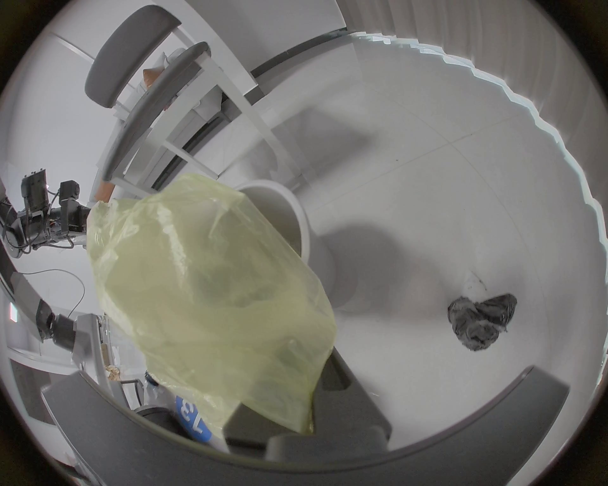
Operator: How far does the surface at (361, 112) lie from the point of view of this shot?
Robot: about 484mm
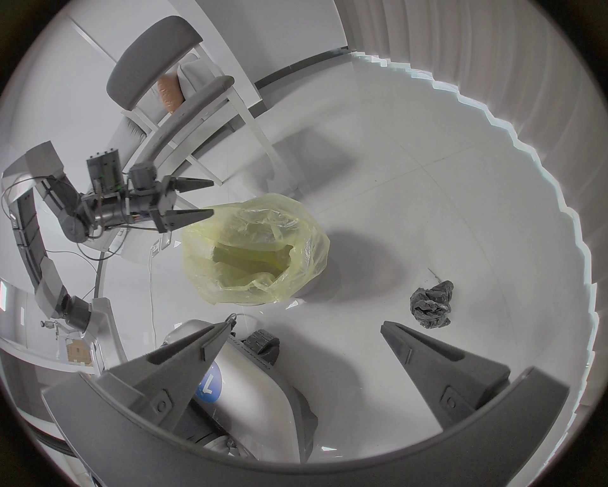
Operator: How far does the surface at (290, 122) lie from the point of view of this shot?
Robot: about 827mm
